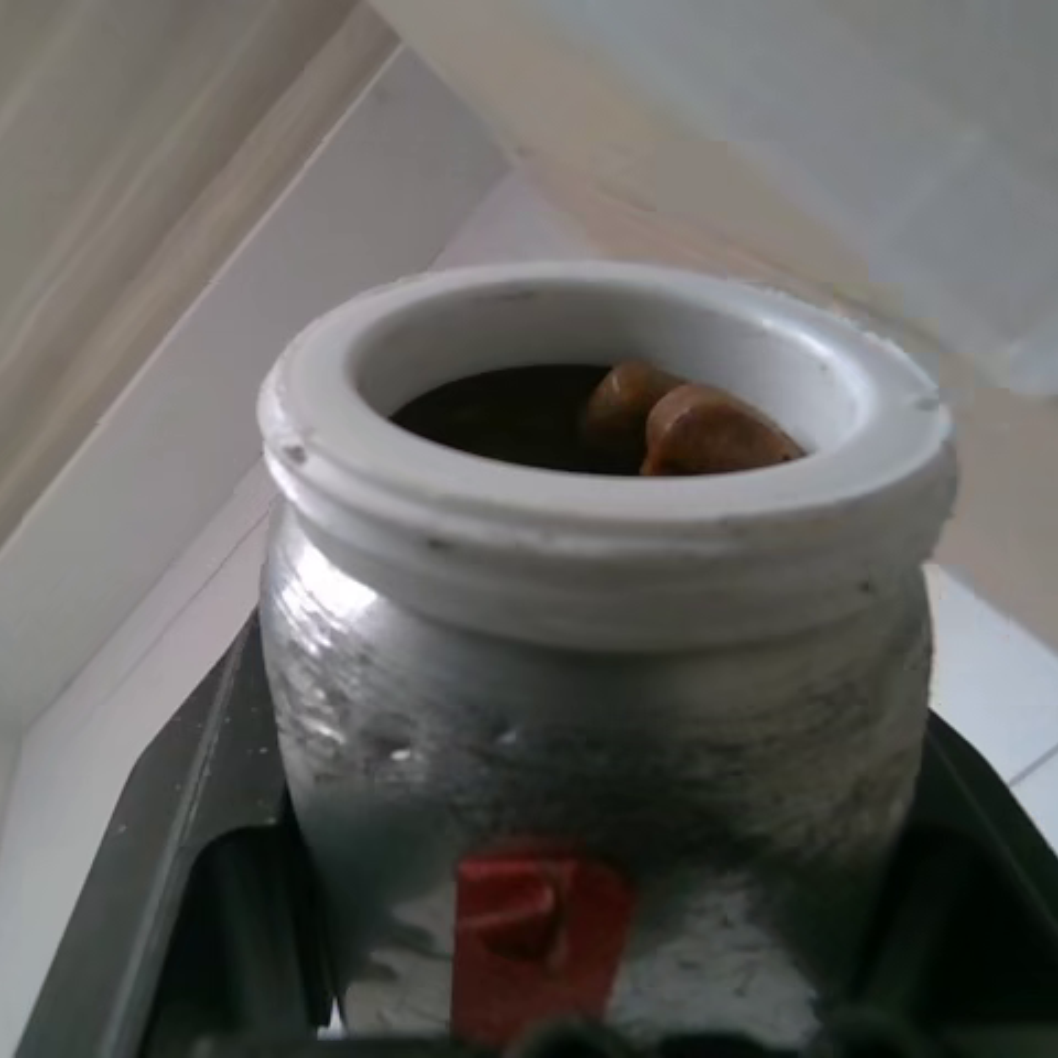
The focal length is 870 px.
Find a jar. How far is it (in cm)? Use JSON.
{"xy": [486, 684], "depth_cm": 5.3}
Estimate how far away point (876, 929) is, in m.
0.063
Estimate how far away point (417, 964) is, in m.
0.060
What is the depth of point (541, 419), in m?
0.069
